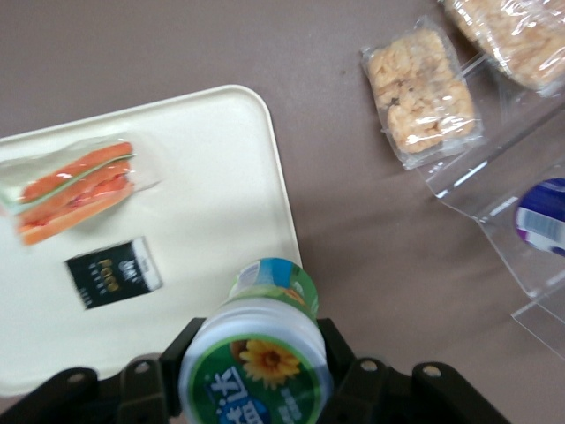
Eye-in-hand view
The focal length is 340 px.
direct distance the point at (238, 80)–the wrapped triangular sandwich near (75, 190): 16.9 cm
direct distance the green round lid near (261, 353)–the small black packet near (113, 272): 26.2 cm
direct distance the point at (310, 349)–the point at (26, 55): 37.6 cm
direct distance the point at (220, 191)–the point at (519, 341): 35.1 cm
